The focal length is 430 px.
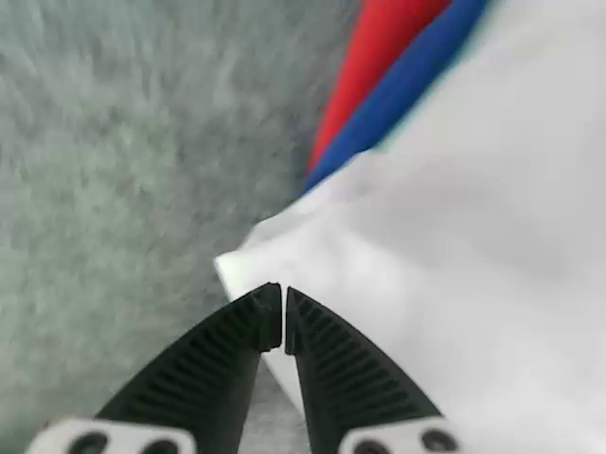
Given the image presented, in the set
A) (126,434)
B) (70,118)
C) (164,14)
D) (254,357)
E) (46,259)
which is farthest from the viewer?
(46,259)

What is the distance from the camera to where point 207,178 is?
181 millimetres

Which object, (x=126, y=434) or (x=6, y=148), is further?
(x=6, y=148)

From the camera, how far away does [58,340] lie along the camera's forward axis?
233 millimetres

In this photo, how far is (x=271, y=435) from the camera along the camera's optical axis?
261mm

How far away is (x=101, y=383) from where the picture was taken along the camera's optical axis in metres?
0.245

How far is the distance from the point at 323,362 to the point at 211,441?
0.029m

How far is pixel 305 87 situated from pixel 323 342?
9.8 centimetres

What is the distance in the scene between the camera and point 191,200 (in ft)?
0.614

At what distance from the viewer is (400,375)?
93 millimetres

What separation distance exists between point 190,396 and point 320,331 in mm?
35

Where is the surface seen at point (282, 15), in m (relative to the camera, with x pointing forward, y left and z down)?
(0.147, 0.010, -0.073)

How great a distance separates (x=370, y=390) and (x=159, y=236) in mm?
140

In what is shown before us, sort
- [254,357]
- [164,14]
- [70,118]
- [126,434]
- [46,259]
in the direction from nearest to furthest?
[126,434] → [254,357] → [164,14] → [70,118] → [46,259]

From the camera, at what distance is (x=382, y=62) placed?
133 millimetres

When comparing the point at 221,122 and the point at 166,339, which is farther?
the point at 166,339

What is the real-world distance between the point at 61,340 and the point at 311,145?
6.95 inches

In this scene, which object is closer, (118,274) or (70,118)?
(70,118)

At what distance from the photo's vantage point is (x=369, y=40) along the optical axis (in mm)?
130

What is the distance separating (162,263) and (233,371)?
12.2 centimetres

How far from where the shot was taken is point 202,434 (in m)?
0.079

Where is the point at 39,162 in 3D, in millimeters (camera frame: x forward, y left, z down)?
(182, 116, -28)

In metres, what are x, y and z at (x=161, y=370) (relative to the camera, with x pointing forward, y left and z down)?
(0.091, 0.032, 0.030)
